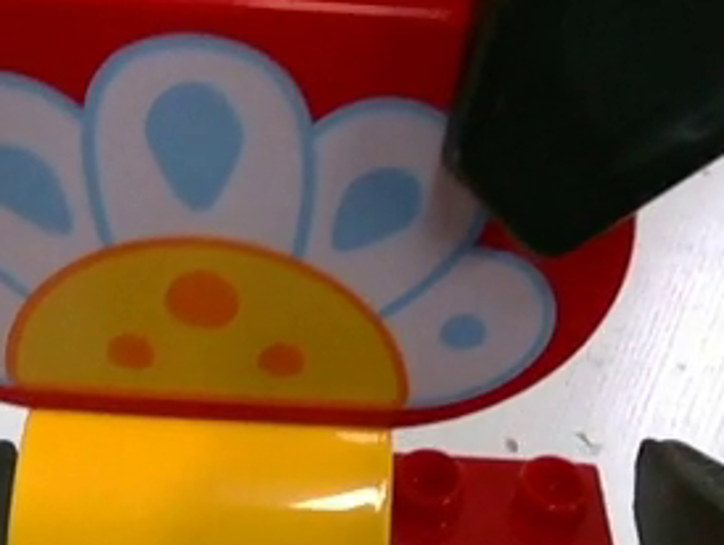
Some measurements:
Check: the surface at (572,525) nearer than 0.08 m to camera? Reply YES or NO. NO
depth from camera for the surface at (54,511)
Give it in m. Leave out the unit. 0.083
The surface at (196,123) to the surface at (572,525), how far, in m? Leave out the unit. 0.087
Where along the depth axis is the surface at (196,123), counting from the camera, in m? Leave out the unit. 0.069
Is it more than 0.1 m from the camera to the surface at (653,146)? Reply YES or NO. NO
